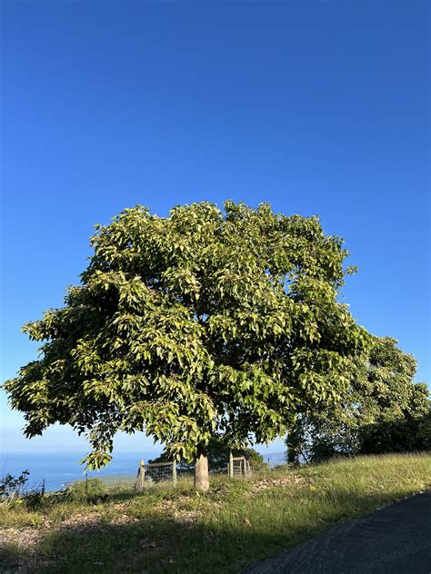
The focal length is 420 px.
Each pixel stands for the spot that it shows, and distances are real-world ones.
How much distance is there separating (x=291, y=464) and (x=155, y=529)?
20.6m

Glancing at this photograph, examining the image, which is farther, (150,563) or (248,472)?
(248,472)

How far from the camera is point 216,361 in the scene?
1180 cm

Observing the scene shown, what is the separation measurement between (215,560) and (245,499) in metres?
5.11

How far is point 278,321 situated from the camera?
10.7 metres

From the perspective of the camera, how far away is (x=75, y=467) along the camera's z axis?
9.96 meters

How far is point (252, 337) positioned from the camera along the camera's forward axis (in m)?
11.3

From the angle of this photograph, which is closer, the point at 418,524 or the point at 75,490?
the point at 418,524

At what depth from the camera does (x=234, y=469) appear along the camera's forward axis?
21.7m

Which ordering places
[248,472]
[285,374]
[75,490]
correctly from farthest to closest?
1. [248,472]
2. [75,490]
3. [285,374]

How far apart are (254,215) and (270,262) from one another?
238 centimetres

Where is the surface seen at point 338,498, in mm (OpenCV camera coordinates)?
(3085, 5294, 10523)

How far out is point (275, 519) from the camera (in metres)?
8.42

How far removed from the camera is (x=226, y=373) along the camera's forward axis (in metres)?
10.4

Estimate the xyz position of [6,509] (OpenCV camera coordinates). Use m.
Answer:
(-5.43, 5.79, 10.94)

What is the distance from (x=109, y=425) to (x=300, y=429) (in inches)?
718

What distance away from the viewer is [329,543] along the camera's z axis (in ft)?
22.8

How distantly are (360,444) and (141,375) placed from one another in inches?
788

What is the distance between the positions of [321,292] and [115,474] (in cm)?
1517

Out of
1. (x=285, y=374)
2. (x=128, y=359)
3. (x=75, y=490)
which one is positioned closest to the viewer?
(x=128, y=359)

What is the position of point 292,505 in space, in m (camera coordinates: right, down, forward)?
(1.75, 4.97, 9.55)

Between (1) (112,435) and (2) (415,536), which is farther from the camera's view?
(1) (112,435)

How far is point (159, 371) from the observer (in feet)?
34.9
